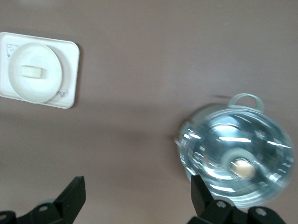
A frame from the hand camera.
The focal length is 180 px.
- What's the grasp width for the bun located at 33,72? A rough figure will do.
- Maybe 4 cm.
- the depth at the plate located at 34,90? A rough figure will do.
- 62 cm.
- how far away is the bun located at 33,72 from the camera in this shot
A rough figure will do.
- Roughly 61 cm from the viewpoint.
